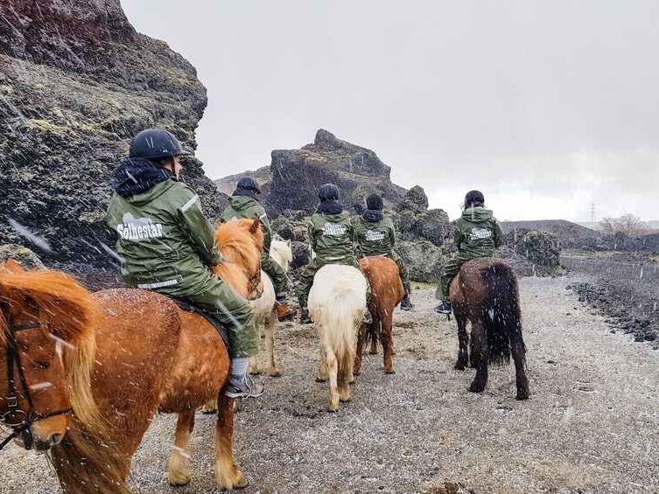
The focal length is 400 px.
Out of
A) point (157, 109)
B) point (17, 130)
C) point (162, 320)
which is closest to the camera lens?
point (162, 320)

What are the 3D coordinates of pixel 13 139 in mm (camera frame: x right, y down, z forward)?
(-7410, -2526, 9456)

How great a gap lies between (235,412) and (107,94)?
494 inches

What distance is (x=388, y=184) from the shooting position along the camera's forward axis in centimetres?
4241

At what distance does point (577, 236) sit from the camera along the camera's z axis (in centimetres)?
5192

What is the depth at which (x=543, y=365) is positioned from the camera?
6.88 metres

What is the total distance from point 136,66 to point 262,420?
657 inches

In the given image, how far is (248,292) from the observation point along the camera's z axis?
383cm

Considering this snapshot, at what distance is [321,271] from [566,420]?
3512 millimetres

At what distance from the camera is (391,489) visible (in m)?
3.52

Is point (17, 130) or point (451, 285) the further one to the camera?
point (17, 130)

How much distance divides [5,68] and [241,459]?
12301mm

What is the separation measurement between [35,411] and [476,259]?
5506 millimetres

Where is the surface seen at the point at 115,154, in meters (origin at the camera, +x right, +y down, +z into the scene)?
(-5.81, -2.53, 10.96)

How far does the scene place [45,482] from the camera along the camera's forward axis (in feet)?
12.3

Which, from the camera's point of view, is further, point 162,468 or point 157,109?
point 157,109

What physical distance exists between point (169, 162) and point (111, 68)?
51.9ft

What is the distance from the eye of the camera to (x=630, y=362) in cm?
701

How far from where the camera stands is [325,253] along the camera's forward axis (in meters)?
6.34

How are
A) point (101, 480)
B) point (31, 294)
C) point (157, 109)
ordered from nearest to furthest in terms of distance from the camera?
1. point (31, 294)
2. point (101, 480)
3. point (157, 109)

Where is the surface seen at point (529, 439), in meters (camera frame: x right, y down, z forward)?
(2.17, 2.09, 4.35)

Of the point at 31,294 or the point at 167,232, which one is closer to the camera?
the point at 31,294

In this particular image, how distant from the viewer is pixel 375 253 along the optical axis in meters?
7.39
